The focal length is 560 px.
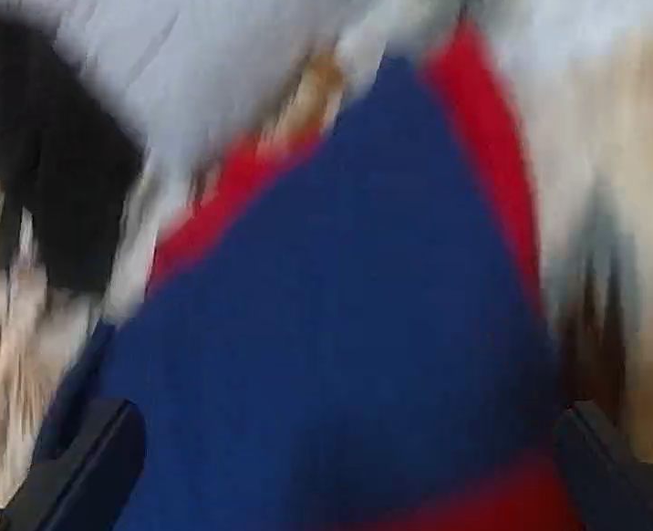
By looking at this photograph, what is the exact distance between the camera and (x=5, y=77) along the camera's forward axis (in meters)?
0.61

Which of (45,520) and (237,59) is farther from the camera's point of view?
(237,59)

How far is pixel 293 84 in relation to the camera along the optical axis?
34.4 centimetres

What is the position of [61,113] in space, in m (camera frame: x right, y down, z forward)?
(-0.274, -0.153, 0.517)

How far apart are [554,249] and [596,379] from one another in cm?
4.9

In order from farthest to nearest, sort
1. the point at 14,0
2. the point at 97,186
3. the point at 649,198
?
the point at 97,186 > the point at 14,0 > the point at 649,198

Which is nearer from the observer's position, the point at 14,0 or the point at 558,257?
the point at 558,257

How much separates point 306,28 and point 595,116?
20.3 centimetres

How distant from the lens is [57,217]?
55.6 centimetres

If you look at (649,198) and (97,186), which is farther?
(97,186)

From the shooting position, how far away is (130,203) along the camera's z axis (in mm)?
571

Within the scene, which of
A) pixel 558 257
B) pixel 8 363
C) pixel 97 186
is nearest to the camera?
pixel 558 257

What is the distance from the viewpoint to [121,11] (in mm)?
359

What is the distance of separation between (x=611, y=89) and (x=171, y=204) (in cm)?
40.0

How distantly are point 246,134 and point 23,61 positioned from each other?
38.5cm

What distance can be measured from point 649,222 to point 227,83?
0.894ft

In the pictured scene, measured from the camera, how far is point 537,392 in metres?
0.15

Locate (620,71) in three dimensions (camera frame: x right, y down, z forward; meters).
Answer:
(0.099, -0.065, 0.162)

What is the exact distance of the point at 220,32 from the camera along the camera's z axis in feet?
1.08

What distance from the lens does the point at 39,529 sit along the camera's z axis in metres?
0.07

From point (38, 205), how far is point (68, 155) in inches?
2.80

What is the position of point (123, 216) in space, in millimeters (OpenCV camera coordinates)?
(-214, -50, 564)

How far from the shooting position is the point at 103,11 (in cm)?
36.8
